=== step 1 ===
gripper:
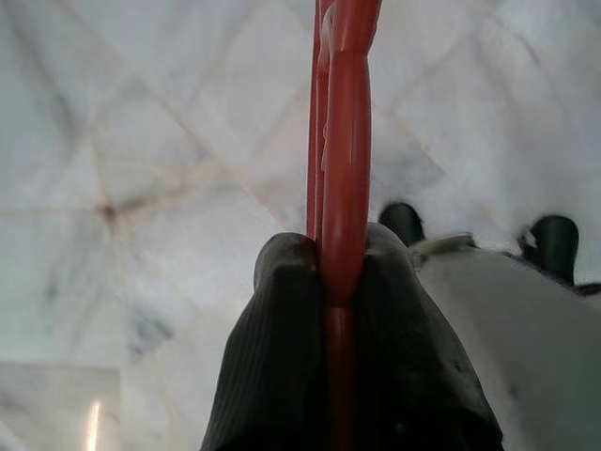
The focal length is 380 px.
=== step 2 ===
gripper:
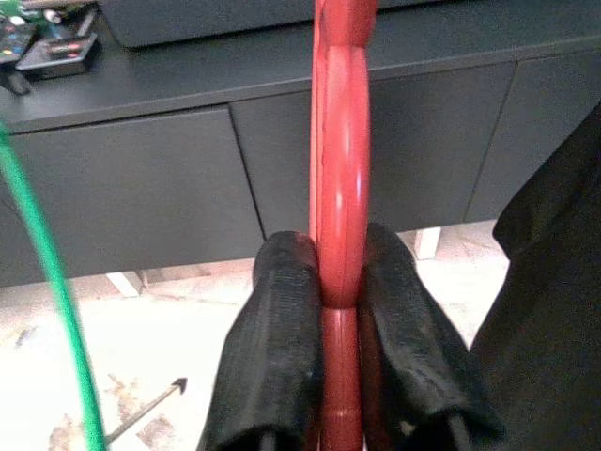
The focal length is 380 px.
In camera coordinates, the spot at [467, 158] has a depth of 605 mm.
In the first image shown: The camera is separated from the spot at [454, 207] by 600 mm.
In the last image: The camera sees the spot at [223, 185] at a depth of 586 mm.
